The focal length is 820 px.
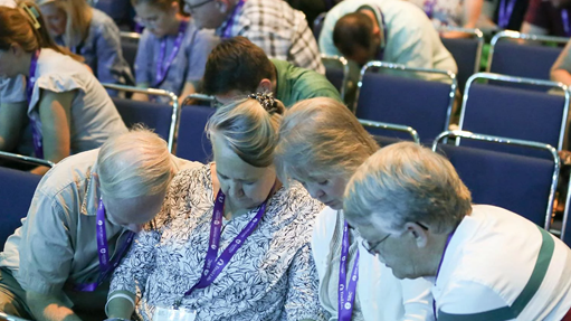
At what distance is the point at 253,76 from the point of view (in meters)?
3.15

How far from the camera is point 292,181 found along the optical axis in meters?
2.43

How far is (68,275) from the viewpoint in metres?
2.57

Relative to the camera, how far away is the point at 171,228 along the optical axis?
96.5 inches

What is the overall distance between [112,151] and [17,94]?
1607 mm

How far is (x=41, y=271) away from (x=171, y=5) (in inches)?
99.6

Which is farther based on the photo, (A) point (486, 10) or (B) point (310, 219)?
(A) point (486, 10)

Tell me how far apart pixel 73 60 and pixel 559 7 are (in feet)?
11.1

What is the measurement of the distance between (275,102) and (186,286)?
63cm

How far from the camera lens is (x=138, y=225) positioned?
2.40 meters

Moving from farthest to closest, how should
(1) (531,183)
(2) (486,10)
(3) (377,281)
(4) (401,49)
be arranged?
1. (2) (486,10)
2. (4) (401,49)
3. (1) (531,183)
4. (3) (377,281)

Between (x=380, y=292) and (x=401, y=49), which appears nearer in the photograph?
(x=380, y=292)

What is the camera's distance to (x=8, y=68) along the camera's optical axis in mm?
3526

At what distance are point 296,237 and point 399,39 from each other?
8.45ft

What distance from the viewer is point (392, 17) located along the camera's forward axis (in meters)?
4.76

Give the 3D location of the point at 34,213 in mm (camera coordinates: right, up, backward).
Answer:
(-754, -158, -2468)

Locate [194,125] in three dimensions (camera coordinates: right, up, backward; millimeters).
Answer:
(-398, 152, -3621)

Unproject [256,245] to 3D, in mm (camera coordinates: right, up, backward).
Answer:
(-84, -246, -2376)

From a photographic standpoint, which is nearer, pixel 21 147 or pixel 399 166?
pixel 399 166

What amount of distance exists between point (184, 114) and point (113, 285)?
1293 millimetres

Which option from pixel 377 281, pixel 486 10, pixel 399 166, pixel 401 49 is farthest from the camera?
pixel 486 10

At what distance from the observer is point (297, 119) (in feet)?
7.31

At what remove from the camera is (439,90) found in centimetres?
414
